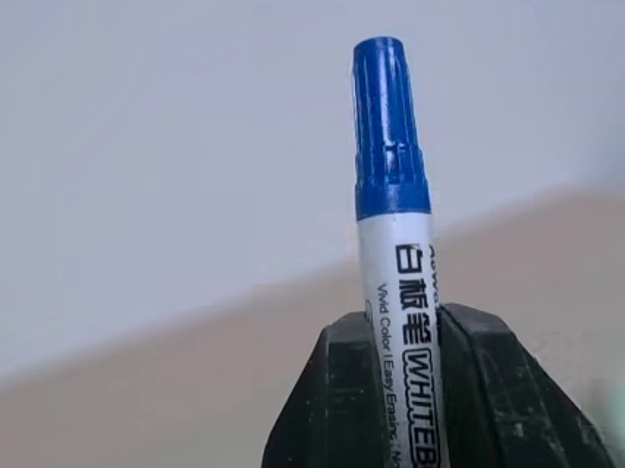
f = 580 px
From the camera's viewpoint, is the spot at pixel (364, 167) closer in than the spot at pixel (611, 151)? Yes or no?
yes
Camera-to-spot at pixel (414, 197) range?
Along the camera's viewing axis, the spot at pixel (414, 197) is 3.7 inches out.
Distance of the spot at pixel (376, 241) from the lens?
By my estimate, the spot at pixel (376, 241) is 3.7 inches from the camera.
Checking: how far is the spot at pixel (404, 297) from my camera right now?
The spot at pixel (404, 297) sits 3.6 inches from the camera.
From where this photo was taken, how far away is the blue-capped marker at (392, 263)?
From the lens, the blue-capped marker at (392, 263) is about 3.7 inches away.
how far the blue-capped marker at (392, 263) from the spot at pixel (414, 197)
The distance separating the blue-capped marker at (392, 263) and the spot at pixel (414, 197) is roughly 0.5 inches.
